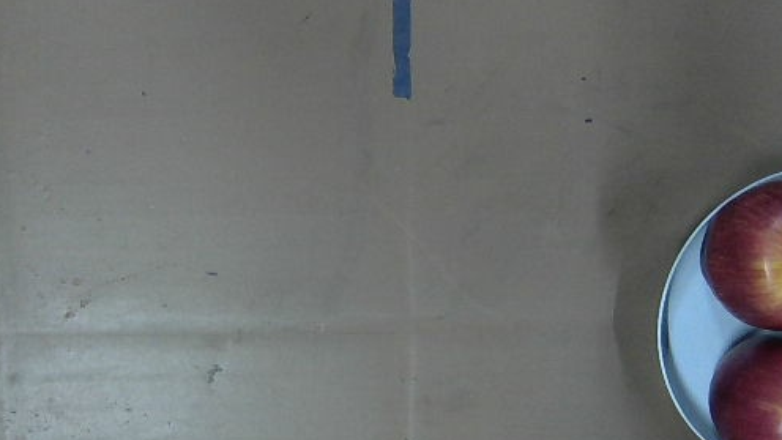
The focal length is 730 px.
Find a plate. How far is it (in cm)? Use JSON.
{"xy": [699, 328], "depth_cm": 42.9}
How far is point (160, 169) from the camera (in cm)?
43.5
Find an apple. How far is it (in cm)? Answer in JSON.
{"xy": [776, 240], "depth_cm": 36.3}
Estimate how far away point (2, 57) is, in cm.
43.0
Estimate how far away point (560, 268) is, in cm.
43.6
